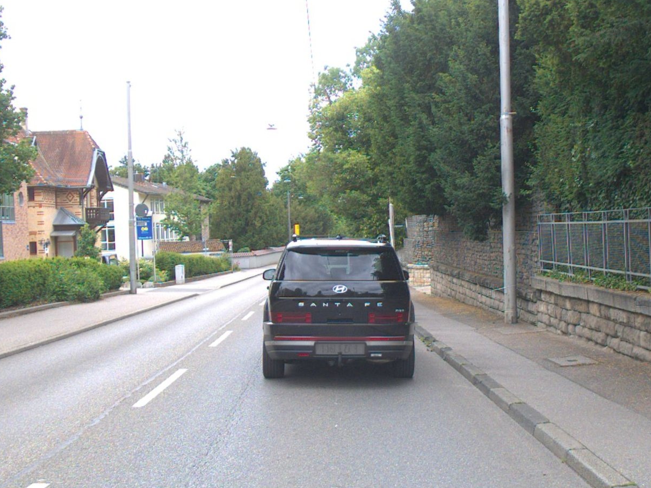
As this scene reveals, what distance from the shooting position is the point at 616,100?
11401mm

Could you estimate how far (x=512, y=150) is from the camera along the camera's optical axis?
1644 cm

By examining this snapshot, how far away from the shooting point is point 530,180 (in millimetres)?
17085

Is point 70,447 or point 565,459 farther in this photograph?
point 70,447

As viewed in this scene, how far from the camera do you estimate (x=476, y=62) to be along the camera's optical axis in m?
17.3

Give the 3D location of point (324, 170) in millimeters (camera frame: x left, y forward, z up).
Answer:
(60, 51263, 4099)

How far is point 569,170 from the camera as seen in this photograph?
45.0 ft

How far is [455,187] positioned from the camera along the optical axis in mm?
17640

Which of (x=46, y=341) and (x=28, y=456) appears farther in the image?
(x=46, y=341)

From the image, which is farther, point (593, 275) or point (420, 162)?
point (420, 162)

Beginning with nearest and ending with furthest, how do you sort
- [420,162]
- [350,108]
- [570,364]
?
[570,364], [420,162], [350,108]

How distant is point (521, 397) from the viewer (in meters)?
8.89

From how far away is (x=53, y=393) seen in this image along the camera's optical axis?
10.4 meters

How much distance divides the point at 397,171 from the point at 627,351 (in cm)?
1383

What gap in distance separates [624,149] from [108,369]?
7697 millimetres

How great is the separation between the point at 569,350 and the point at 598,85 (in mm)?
3537

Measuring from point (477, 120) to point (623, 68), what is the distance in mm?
6601

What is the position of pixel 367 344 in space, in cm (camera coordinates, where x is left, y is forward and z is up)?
(-48, 986, -109)

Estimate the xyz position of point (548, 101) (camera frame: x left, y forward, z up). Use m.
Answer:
(-3.76, 14.61, 2.29)

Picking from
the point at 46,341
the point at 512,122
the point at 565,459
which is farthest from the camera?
the point at 46,341

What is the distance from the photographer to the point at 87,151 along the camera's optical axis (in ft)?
215

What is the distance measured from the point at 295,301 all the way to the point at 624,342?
4543 mm

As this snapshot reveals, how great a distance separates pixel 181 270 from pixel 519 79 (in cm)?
3503
